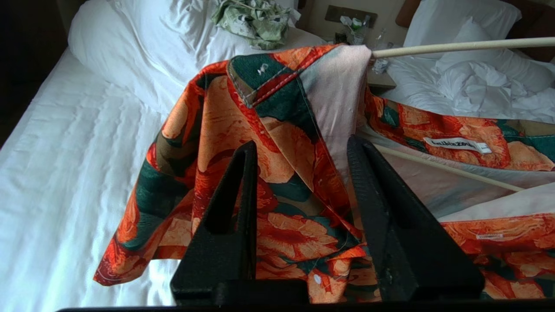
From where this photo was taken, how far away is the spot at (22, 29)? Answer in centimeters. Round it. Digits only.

152

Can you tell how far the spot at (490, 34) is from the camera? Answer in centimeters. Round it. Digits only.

181

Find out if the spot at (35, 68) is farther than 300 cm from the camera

no

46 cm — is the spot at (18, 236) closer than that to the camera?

no

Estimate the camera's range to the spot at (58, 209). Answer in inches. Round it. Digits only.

27

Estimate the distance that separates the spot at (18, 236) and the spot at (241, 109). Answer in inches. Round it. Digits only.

30

